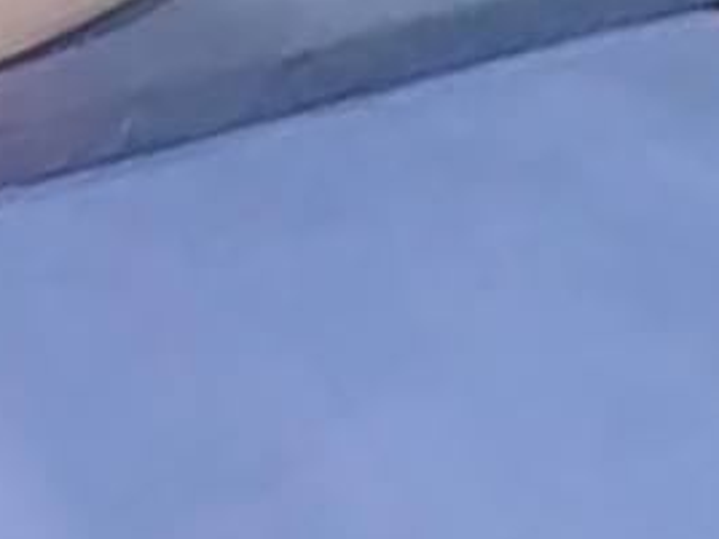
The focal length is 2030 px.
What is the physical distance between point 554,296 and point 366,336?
8.6 centimetres

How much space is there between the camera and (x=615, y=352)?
779 mm

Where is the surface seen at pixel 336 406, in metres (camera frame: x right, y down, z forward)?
(-0.008, 0.050, 0.740)

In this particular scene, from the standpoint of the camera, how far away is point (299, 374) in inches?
29.79

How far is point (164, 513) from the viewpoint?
2.260 feet

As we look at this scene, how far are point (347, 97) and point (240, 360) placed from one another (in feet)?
0.938

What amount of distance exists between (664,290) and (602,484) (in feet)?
0.493

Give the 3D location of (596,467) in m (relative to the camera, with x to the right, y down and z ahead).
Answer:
(0.082, 0.069, 0.714)

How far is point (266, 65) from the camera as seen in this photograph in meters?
1.013

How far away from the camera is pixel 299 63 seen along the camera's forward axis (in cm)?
101.9

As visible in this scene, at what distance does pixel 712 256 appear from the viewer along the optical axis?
871 millimetres

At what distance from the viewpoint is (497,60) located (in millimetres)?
1066

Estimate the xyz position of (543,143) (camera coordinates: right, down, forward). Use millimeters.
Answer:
(86, -60, 971)

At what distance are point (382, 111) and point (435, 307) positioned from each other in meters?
0.235

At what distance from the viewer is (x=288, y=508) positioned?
692mm

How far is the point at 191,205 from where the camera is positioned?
895 mm

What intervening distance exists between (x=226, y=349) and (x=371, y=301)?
0.065m
